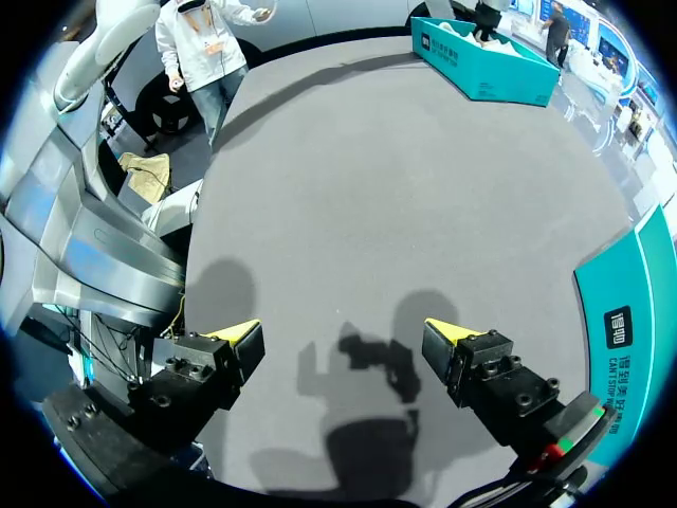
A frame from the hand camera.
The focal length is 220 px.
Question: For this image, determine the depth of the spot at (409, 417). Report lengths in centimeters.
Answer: 18.6cm

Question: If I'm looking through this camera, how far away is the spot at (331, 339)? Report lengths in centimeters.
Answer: 24.1cm

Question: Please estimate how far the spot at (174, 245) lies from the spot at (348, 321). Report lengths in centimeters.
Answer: 83.6cm

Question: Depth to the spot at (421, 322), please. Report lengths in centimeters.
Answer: 23.0cm

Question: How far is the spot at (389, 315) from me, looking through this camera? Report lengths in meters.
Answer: 0.240m

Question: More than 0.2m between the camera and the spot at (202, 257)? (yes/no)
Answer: yes

